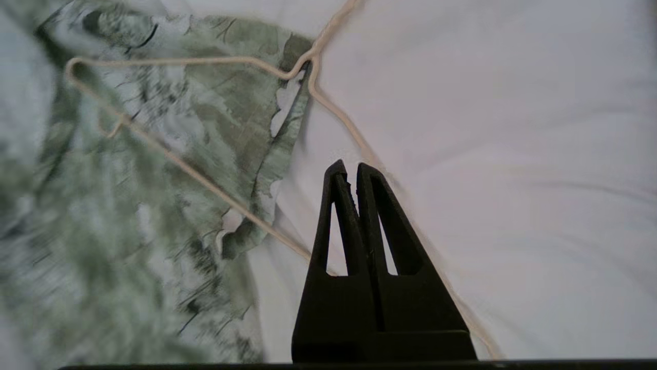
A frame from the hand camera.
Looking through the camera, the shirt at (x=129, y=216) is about 33.0 cm away.
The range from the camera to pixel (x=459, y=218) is 20.4 cm.
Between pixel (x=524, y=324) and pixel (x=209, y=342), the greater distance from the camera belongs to pixel (x=209, y=342).
